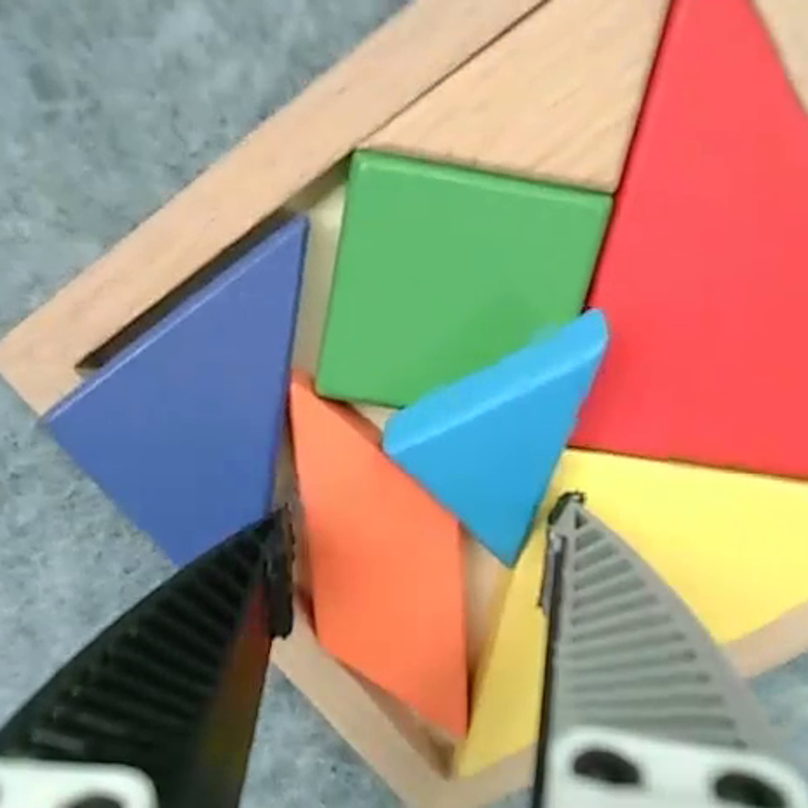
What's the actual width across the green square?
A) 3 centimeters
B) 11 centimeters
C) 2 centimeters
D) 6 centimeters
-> A
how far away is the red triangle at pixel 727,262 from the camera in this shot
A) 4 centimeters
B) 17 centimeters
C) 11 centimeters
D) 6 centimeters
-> C
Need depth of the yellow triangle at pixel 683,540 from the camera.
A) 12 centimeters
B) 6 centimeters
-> A
